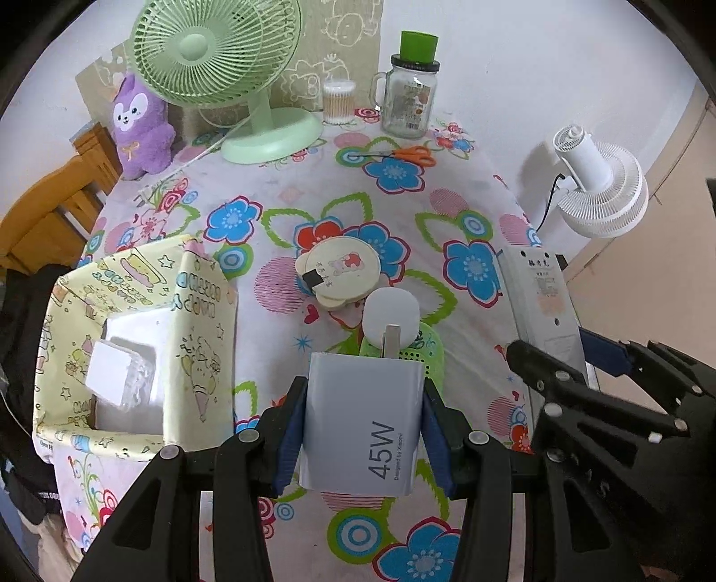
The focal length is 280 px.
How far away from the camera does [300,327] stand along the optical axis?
24.3 centimetres

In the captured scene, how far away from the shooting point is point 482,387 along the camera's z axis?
0.224 meters

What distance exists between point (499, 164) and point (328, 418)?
2.543 feet

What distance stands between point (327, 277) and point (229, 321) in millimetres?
99

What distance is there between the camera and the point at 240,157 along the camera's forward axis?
1.113 feet

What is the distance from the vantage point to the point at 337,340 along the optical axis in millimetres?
239

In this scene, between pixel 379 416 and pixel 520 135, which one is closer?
pixel 379 416

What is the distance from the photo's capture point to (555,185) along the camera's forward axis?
47.5 cm

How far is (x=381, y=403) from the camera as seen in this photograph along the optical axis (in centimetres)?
9.9

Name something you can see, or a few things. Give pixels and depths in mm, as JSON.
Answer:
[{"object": "flower-print cloth", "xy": [403, 215], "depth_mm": 303}]

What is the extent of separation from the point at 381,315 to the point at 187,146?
0.503 metres

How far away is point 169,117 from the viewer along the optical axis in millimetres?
333

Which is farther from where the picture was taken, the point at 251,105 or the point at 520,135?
the point at 520,135

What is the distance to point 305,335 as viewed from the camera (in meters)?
0.240

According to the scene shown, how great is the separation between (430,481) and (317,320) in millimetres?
172

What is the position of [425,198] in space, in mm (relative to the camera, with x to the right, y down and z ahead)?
(81, -144, 318)

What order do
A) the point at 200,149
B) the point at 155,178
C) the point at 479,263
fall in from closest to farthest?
the point at 479,263, the point at 155,178, the point at 200,149

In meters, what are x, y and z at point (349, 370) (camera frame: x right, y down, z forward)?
(-0.004, 0.022, 0.103)
